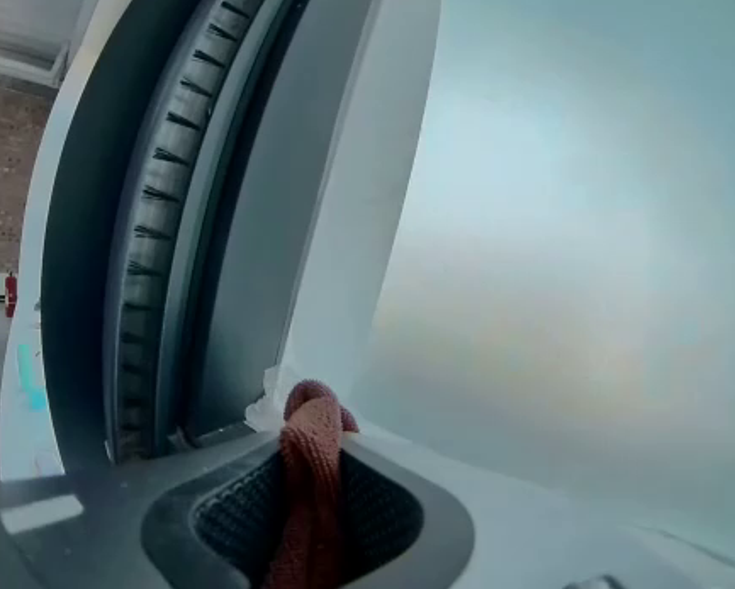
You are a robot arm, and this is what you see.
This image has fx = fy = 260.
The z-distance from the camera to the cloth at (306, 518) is 7.4 cm.
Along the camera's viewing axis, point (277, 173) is 10.4 cm out.
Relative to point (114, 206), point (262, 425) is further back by 5.3 cm.
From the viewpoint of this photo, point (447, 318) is 10.9 cm away.
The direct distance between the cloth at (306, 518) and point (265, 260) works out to 11.0 cm.
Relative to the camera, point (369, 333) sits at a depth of 12.2 cm.
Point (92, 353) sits 7.7 cm from the camera.
